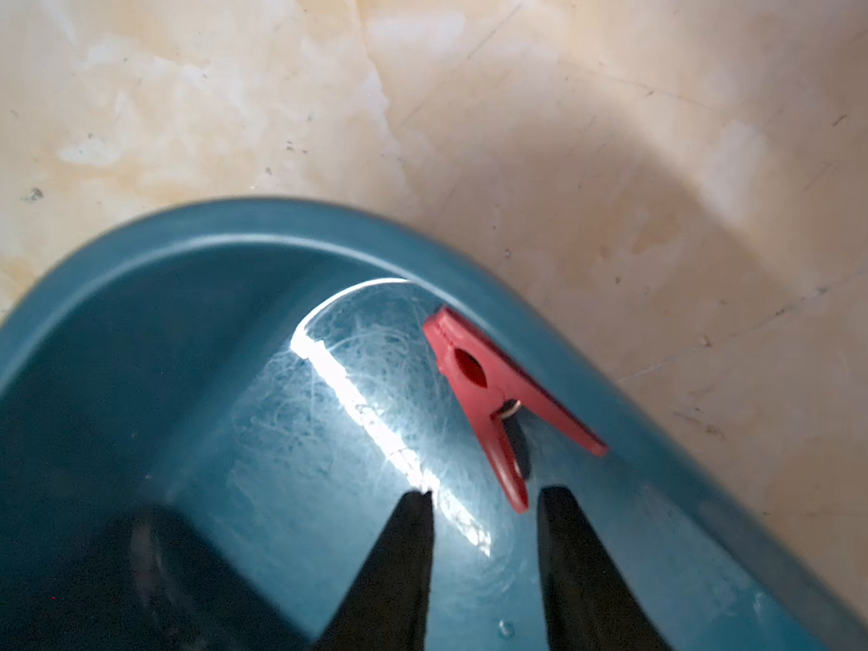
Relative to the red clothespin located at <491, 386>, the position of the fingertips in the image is lower.
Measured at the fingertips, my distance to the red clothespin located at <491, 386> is 2.9 cm.
